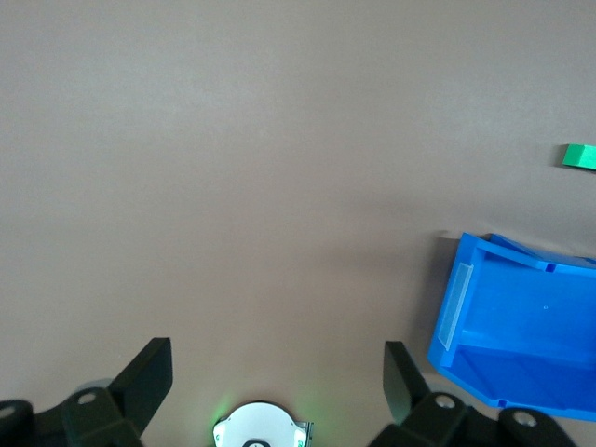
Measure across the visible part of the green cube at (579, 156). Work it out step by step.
Actual size ≈ 3.7 cm
Edges: (578, 167), (581, 144)
Size in the image = √((581 - 578)² + (167 - 144)²) = 23 px
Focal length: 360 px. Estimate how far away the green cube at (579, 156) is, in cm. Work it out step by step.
Depth = focal length × actual size / size in the image = 360 × 3.7 / 23 = 57.9 cm
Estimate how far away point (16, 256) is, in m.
0.647
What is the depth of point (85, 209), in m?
0.627
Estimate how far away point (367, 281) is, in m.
0.648
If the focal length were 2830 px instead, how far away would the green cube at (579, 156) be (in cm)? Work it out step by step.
Depth = focal length × actual size / size in the image = 2830 × 3.7 / 23 = 455.3 cm
